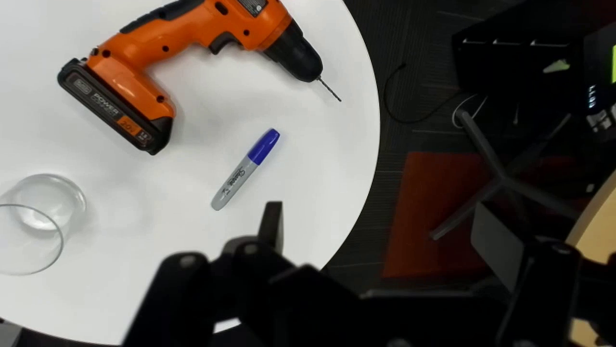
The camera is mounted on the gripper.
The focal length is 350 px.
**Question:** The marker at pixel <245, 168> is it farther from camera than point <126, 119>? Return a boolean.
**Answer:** True

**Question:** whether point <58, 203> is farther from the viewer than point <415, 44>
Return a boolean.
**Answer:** False

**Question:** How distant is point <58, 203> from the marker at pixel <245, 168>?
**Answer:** 22.3 centimeters.

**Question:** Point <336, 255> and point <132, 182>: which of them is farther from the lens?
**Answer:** Point <336, 255>.

